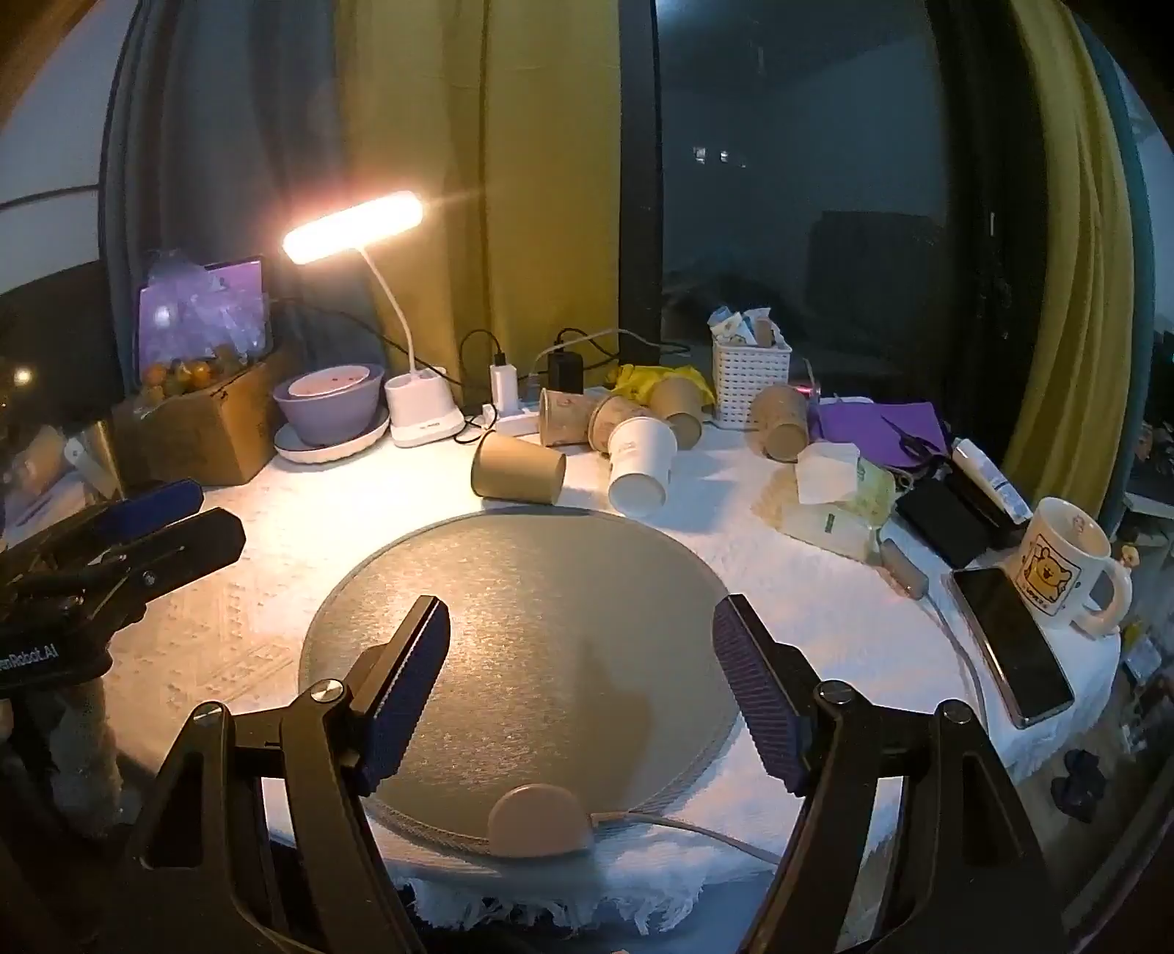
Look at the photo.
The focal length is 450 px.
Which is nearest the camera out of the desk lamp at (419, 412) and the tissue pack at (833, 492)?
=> tissue pack
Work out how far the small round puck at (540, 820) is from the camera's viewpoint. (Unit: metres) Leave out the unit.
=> 0.167
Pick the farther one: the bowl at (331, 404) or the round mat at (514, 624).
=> bowl
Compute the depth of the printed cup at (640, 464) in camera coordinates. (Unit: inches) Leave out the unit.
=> 15.3
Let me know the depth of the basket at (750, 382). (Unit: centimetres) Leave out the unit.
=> 53.4
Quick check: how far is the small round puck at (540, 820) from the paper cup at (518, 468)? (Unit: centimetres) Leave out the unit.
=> 29.7
